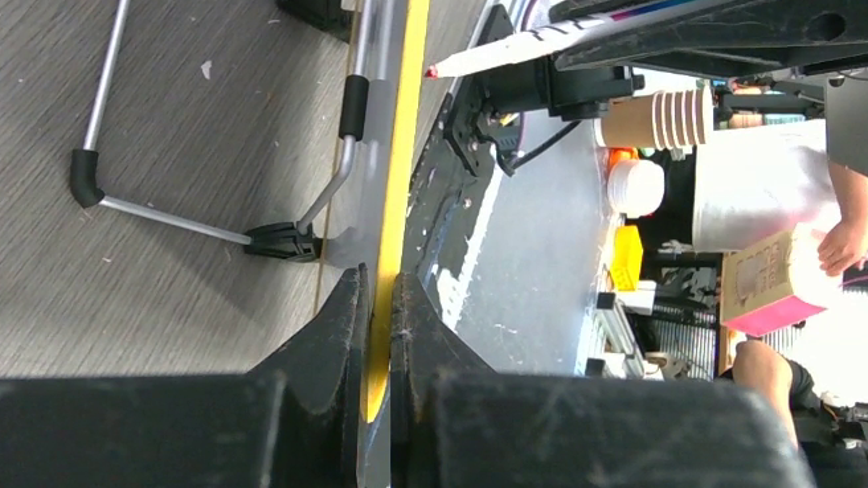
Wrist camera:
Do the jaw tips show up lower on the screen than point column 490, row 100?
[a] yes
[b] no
[a] yes
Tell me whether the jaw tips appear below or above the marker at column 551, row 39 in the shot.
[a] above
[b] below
[b] below
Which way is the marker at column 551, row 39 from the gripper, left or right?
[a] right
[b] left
[a] right
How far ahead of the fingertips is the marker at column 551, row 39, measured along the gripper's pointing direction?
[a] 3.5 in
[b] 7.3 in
[a] 3.5 in
